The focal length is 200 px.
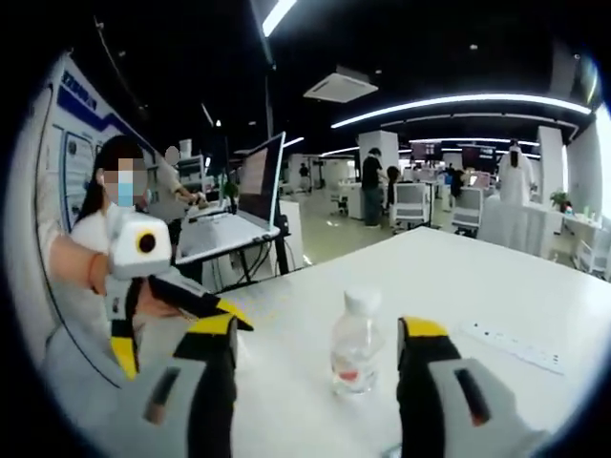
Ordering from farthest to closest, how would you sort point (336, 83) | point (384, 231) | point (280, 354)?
point (384, 231) → point (336, 83) → point (280, 354)

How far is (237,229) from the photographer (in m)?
0.535

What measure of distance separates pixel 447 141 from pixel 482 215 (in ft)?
12.367

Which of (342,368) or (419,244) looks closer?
(342,368)

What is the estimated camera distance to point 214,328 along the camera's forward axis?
82mm

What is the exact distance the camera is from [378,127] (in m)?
5.088

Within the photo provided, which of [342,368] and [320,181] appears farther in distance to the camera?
[320,181]

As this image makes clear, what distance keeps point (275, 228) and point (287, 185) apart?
16.886ft

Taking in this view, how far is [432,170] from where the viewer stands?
9.603 feet

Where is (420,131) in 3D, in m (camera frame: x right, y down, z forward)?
(3.109, -2.951, 4.735)

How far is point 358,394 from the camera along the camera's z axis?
19.8 centimetres

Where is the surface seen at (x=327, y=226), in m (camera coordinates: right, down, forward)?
(0.261, -0.098, 3.883)

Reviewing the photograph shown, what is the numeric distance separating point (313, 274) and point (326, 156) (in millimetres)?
5482

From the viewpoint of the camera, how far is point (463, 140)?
13.099 feet

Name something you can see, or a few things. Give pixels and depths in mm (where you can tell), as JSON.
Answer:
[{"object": "white power strip", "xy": [516, 345]}, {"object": "monitor", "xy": [263, 181], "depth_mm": 528}]

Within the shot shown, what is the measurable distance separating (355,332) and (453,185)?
267.2cm

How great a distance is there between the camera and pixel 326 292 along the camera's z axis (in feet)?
1.558

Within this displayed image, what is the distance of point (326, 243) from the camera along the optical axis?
298.1 centimetres
